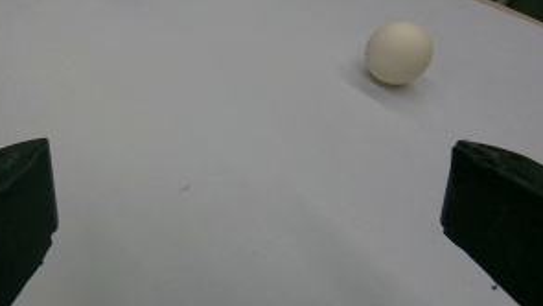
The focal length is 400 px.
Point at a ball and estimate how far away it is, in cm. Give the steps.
Location: (398, 52)
Edges: (399, 21), (399, 85)
Span in the image = 85 - 21 = 64 px
Physical span: about 4.0 cm
Distance = focal length * physical span / span in the image = 400 * 4.0 / 64 = 25.0 cm
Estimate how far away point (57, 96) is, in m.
0.21
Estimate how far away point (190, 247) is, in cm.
15.8
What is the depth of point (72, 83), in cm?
21.9
